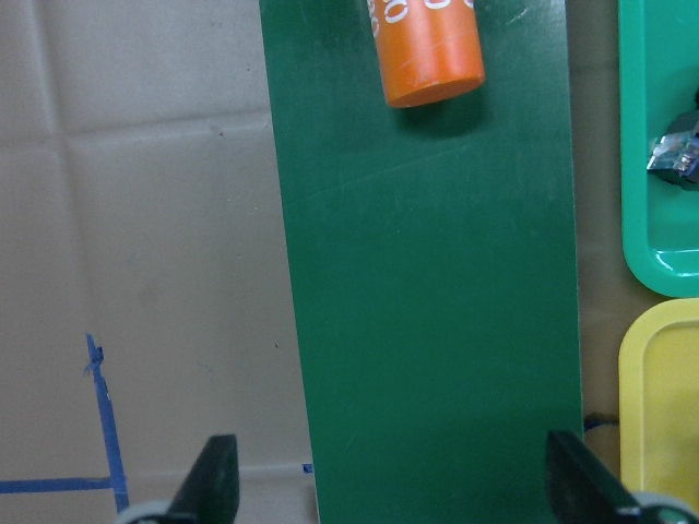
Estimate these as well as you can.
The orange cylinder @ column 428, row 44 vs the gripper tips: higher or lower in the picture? In the picture, the orange cylinder @ column 428, row 44 appears higher than the gripper tips.
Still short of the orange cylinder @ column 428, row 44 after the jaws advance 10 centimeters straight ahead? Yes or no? No
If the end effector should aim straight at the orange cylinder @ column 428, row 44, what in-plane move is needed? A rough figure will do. I'd say 2 centimeters right and 15 centimeters up.
